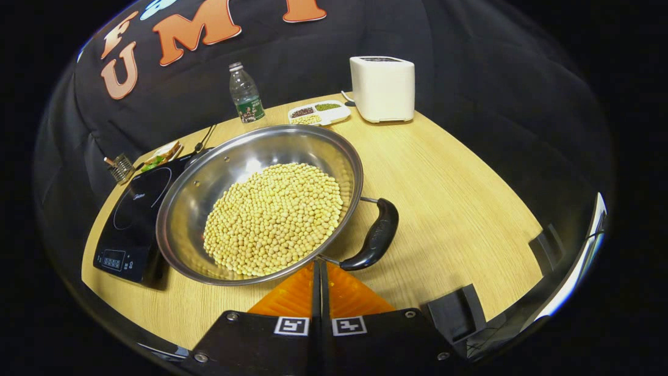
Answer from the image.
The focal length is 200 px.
Check if the surface at (424, 249) is closer to camera than the pot at (259, 203).
=> Yes.
What is the depth value of the white appliance at (383, 88)?
=> In camera coordinates, the white appliance at (383, 88) has a depth of 33.2 cm.
Which is farther out, the surface at (263, 146) or the surface at (340, 80)?
=> From the camera's viewpoint, the farther of the surface at (263, 146) and the surface at (340, 80) is the surface at (340, 80).
Distance of the surface at (249, 109) from the lens?
=> The surface at (249, 109) has a depth from the camera of 36.2 cm.
